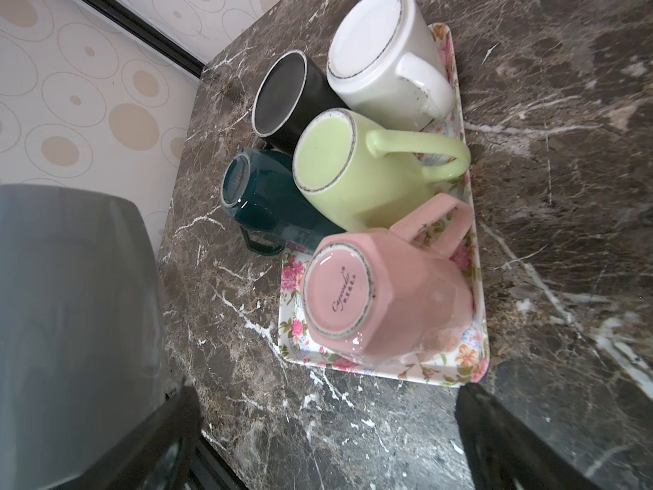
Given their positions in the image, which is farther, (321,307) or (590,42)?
(590,42)

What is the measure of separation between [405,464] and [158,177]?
31.20 inches

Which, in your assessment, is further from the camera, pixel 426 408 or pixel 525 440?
pixel 426 408

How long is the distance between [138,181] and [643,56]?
2.806ft

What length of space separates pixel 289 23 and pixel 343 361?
0.51 meters

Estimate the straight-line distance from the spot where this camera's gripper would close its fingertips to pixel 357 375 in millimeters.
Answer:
175

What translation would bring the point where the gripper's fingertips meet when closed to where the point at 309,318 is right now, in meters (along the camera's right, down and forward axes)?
(-0.011, -0.012, 0.056)

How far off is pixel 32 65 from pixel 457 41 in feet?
2.59

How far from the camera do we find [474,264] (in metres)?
0.20

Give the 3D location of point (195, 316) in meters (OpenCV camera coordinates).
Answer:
(-0.231, 0.117, 0.485)

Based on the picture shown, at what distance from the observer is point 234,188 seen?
0.761 feet

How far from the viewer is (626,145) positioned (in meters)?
0.17

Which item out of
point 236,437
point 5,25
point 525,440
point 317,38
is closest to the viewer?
point 525,440

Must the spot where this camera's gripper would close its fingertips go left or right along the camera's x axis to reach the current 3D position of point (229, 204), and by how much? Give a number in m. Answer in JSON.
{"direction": "left", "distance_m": 0.082}

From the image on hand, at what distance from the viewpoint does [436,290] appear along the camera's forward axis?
151 millimetres

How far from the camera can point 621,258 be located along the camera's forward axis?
158 mm

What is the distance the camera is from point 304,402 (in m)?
0.29

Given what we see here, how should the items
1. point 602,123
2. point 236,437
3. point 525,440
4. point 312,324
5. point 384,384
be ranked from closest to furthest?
point 525,440, point 312,324, point 602,123, point 384,384, point 236,437

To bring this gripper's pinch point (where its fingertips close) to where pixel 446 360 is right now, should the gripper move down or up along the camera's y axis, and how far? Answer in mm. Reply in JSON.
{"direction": "down", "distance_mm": 30}

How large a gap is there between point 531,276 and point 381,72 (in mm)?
171

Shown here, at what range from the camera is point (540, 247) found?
184mm

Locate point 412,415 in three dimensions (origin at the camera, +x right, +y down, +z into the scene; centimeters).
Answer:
(6.8, 12.6, 21.7)

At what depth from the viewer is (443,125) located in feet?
0.80

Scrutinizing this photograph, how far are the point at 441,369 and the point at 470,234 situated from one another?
3.75 inches

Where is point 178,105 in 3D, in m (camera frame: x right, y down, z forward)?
(-0.409, -0.359, 0.761)

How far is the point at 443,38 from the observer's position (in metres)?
0.25
